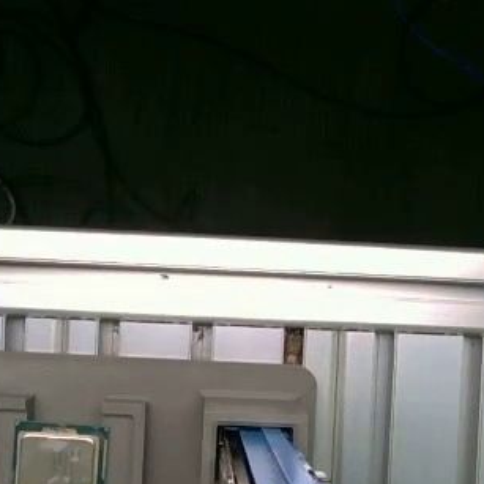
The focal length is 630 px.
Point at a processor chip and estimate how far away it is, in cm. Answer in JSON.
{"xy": [57, 457], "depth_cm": 24.6}
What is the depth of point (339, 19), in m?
1.098
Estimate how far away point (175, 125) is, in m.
1.087
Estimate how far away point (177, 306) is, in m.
0.269
